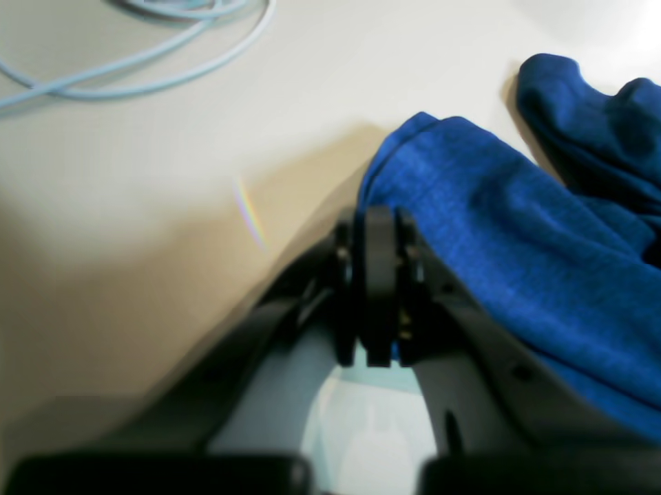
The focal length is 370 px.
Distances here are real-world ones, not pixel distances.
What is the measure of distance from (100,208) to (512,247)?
0.572 feet

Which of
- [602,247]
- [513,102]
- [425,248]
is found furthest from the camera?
[513,102]

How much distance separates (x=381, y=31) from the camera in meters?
0.201

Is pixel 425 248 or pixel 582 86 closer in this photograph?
pixel 425 248

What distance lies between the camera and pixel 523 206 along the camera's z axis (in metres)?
0.144

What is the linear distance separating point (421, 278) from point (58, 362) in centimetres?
14.3

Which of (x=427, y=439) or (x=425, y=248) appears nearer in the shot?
(x=425, y=248)

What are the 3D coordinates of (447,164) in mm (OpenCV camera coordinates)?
(49, -35, 154)

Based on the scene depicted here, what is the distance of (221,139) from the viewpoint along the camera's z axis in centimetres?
18.1

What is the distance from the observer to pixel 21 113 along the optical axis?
0.621 feet

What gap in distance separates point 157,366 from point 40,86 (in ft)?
0.484

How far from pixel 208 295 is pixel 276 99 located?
0.328ft

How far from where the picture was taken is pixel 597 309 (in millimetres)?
134

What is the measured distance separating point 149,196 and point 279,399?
0.131m

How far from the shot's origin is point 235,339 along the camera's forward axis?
0.071 m

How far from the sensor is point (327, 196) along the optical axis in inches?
6.68

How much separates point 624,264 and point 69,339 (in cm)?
21.5

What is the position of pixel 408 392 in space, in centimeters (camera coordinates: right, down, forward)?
(3.0, 5.6, 14.1)

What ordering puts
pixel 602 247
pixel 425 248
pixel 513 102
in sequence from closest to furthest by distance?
pixel 425 248 < pixel 602 247 < pixel 513 102

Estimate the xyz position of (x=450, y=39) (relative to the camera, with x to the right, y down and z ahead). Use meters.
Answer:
(0.066, -0.113, 0.198)

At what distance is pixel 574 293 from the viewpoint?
0.136 metres

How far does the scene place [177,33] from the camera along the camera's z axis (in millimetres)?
202

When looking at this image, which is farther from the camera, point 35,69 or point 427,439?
point 35,69
